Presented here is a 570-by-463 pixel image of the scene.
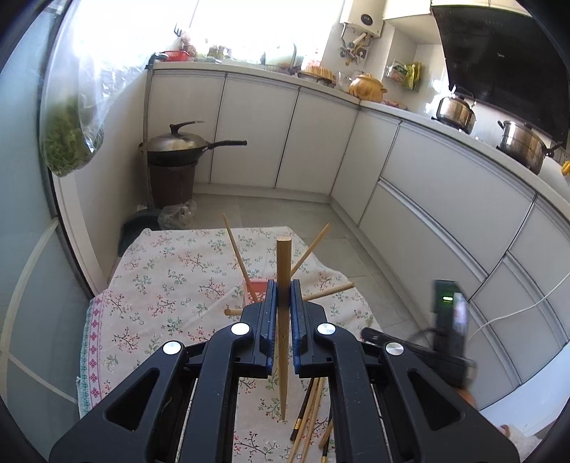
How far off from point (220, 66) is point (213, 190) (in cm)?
74.2

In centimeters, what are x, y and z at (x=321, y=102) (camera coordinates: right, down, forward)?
(21.5, -75.3, 110.1)

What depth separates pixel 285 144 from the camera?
122.0cm

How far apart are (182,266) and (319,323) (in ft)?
1.493

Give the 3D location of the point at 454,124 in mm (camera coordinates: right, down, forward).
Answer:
(864, -550, 761)

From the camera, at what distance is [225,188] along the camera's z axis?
4.258 feet

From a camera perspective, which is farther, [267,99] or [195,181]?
[195,181]

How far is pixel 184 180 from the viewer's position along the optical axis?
0.927 m

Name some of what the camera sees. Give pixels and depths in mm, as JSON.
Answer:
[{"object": "tabletop", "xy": [167, 285], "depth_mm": 417}]

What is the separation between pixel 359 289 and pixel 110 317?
93.4 cm

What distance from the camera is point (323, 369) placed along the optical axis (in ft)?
0.225

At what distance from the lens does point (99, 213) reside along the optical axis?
21.87 inches

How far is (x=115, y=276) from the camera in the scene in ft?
1.277

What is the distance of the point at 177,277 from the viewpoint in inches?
17.20

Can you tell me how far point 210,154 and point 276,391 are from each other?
1.171 m

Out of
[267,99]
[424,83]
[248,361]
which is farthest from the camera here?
[424,83]

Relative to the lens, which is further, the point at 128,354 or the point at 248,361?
the point at 128,354

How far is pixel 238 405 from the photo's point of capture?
26.3 cm
